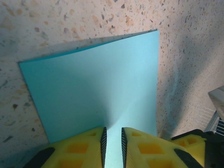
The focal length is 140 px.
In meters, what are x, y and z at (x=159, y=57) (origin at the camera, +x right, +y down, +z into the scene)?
(0.042, -0.023, 0.120)

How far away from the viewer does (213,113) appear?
0.45 metres

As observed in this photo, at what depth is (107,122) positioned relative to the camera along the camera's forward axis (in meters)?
0.10

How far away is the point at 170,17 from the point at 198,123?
0.972ft

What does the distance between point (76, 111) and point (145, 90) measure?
0.217ft

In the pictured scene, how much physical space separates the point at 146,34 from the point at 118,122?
6.9 centimetres

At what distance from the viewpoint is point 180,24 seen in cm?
13.0

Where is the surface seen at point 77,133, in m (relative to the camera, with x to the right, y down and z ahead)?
(-0.020, 0.029, 0.079)

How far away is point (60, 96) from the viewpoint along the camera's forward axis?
66mm

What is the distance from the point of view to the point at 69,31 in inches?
2.39

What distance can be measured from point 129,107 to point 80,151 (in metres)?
0.05

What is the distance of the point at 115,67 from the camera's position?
86mm

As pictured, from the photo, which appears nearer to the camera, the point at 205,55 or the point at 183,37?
the point at 183,37

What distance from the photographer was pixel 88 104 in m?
0.08

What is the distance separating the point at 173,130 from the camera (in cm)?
20.2

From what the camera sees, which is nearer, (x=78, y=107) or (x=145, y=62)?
(x=78, y=107)

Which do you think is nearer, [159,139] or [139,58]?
[159,139]
